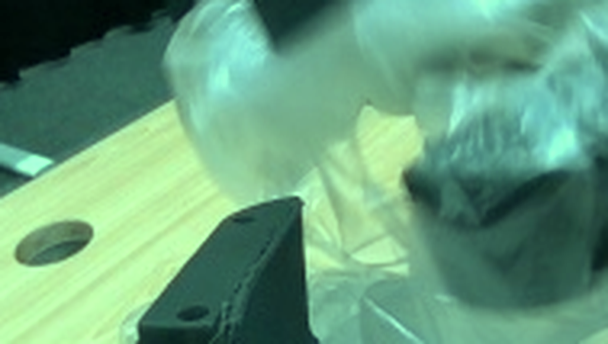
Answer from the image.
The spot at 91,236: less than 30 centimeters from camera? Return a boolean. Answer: false
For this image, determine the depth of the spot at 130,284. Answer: I'd estimate 44.6 centimeters.
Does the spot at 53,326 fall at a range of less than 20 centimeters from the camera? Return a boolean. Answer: false
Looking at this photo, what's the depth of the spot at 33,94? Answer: Somewhere near 236.6 centimeters.
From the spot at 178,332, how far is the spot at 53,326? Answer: 37.8 centimeters or so.
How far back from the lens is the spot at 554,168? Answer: Roughly 6.0 centimeters.
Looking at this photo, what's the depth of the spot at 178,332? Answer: Approximately 7.7 centimeters.
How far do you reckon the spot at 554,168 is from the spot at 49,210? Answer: Straight line: 51.4 centimeters.
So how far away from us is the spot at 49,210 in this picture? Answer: Roughly 53.3 centimeters from the viewpoint.
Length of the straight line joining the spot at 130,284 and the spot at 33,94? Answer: Best guess: 206.6 centimeters.
